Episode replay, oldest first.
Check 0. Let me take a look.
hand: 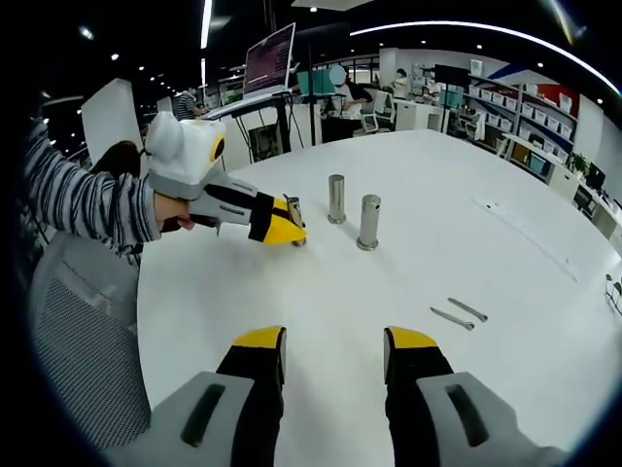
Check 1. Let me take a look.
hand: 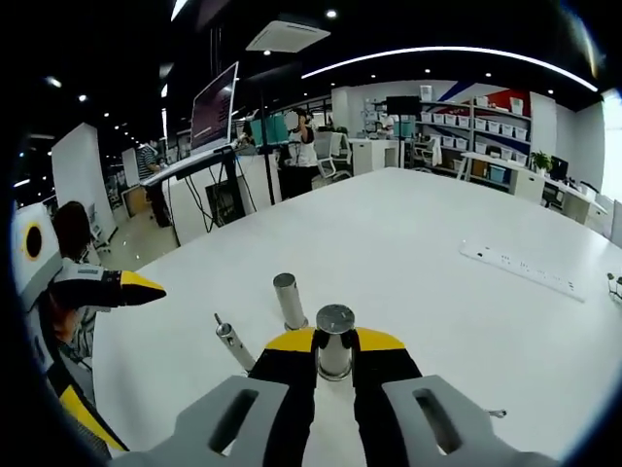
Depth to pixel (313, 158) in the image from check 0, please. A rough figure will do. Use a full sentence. The camera is separated from pixel (313, 158) in the image from check 0 by 488 millimeters.
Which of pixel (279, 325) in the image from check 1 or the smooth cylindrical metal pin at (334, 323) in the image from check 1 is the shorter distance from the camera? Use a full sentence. In the depth comparison of pixel (279, 325) in the image from check 1 and the smooth cylindrical metal pin at (334, 323) in the image from check 1, the closer one is the smooth cylindrical metal pin at (334, 323) in the image from check 1.
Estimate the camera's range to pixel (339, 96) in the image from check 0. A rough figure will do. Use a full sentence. The image puts pixel (339, 96) in the image from check 0 at a depth of 1506 millimeters.
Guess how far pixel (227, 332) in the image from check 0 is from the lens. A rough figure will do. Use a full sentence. Pixel (227, 332) in the image from check 0 is at a depth of 166 millimeters.
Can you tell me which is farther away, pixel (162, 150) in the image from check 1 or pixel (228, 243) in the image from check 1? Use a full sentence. Ranking pixel (162, 150) in the image from check 1 and pixel (228, 243) in the image from check 1 by depth, the farther comes out as pixel (162, 150) in the image from check 1.
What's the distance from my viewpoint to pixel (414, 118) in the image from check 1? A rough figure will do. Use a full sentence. The camera depth at pixel (414, 118) in the image from check 1 is 4165 millimeters.
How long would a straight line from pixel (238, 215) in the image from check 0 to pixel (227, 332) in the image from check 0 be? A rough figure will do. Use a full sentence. The estimated distance from pixel (227, 332) in the image from check 0 to pixel (238, 215) in the image from check 0 is 113 millimeters.
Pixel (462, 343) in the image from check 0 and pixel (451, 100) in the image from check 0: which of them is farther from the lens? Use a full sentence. Of pixel (462, 343) in the image from check 0 and pixel (451, 100) in the image from check 0, the one farther from the camera is pixel (451, 100) in the image from check 0.
